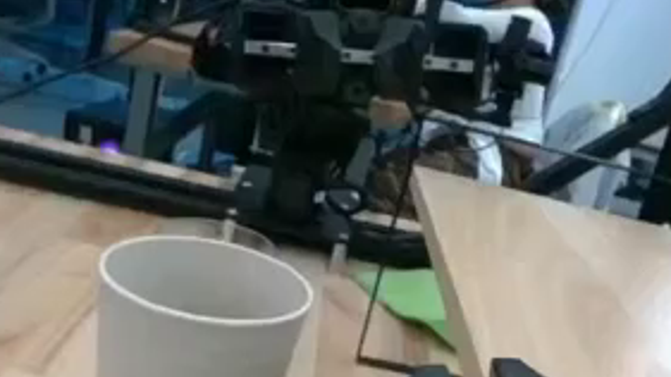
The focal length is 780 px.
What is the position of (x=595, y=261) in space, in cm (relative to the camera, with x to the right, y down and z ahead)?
(12.1, 3.4, 35.0)

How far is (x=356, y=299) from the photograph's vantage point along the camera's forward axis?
0.621 metres

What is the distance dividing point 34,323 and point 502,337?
34.0 cm

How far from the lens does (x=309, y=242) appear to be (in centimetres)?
73.5

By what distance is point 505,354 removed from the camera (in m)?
0.226

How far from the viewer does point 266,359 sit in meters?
0.300

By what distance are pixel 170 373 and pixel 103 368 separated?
3.6 cm

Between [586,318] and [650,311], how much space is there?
1.86 inches

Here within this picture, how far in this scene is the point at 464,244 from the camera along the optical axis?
1.052ft

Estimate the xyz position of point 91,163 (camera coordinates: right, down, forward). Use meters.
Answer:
(-0.228, -0.022, 0.754)

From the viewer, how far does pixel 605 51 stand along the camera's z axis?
430.6cm

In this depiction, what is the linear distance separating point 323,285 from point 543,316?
0.384 meters

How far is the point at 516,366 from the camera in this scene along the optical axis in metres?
0.100

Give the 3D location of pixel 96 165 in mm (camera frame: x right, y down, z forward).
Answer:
(-225, -20, 759)

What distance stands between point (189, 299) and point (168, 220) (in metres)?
0.366

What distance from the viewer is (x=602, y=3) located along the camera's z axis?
4.264m

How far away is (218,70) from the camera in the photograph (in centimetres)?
59.6
